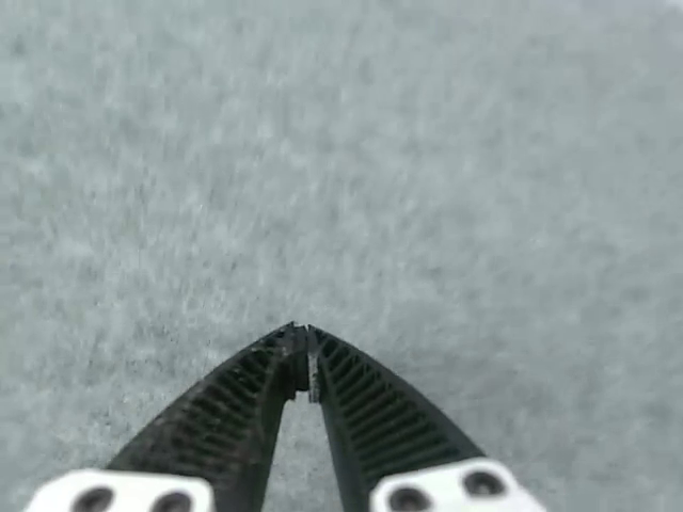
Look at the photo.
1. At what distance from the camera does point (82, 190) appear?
roughly 0.223 meters
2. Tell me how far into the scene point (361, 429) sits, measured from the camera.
roughly 0.091 meters
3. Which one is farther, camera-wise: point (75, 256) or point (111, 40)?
point (111, 40)
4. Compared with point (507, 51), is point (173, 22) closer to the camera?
yes
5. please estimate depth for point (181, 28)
roughly 0.265 meters
